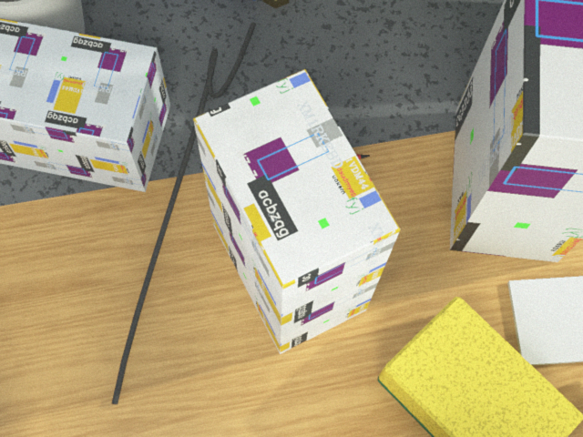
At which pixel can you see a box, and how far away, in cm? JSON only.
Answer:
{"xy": [294, 208], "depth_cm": 38.8}

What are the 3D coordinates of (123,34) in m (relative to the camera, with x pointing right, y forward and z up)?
(-0.120, 0.597, 0.132)

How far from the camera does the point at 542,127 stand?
1.268 feet

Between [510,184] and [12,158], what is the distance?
1.043 ft

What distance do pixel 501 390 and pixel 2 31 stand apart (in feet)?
1.200

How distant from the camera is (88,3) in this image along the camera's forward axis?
606 mm

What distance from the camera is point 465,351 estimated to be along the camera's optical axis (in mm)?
481

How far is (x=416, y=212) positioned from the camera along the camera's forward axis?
1.817ft

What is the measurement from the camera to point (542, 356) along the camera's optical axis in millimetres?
517

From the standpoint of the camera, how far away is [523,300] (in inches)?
20.85

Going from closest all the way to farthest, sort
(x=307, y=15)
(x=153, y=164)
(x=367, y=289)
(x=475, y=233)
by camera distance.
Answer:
(x=367, y=289) < (x=475, y=233) < (x=153, y=164) < (x=307, y=15)

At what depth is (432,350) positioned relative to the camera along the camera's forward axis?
1.579ft

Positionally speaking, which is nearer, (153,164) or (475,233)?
(475,233)

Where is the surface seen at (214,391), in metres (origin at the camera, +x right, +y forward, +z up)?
(-0.047, 0.509, -0.106)

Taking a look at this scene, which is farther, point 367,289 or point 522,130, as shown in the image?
point 367,289

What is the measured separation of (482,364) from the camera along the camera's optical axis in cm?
47.9

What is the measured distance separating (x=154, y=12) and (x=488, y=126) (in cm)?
27.0

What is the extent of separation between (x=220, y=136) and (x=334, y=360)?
18.4cm
